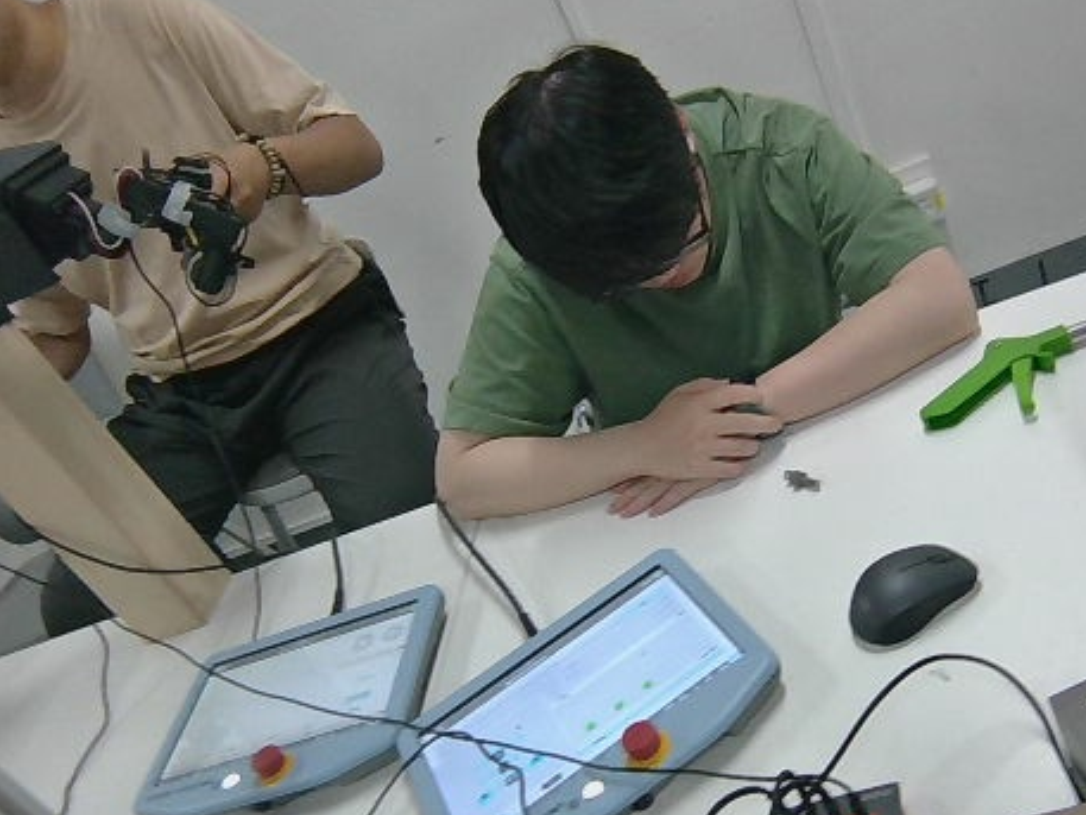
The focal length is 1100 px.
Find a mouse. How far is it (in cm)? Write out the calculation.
Pixel: (913, 583)
Edge pixels: (854, 629), (953, 552)
Size in the image = sqrt((953 - 854)^2 + (629 - 552)^2) = 125 px
Real size ≈ 9.9 cm
Distance = focal length * real size / size in the image = 1100 * 9.9 / 125 = 87.1 cm
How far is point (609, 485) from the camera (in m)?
1.16
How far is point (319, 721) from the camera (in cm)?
102.1
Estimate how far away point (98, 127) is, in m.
1.48
